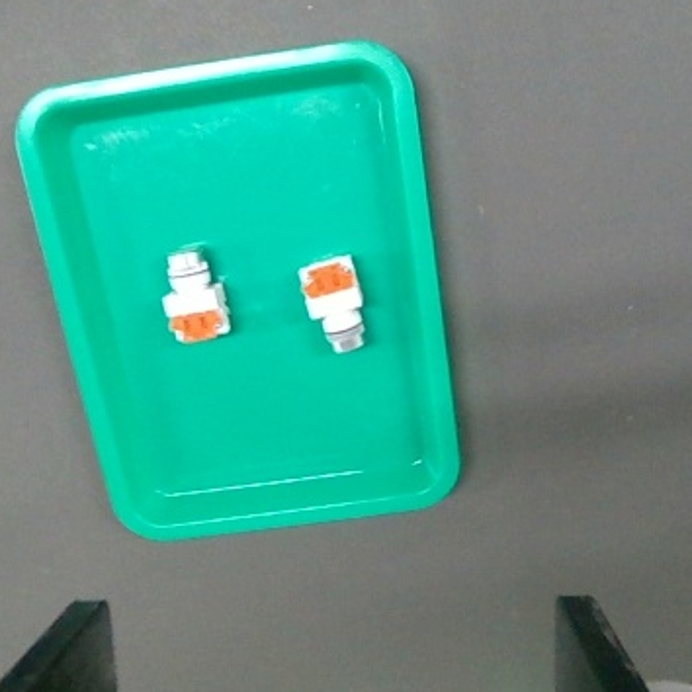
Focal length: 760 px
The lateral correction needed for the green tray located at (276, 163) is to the left.
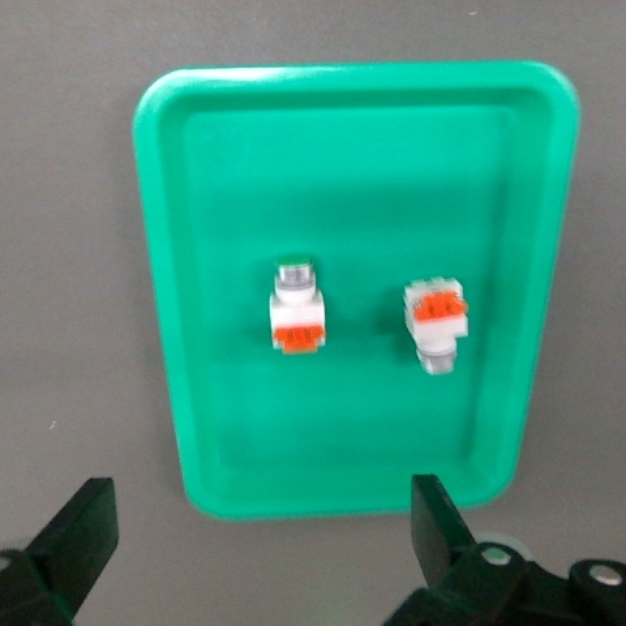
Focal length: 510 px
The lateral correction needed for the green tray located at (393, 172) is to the right.
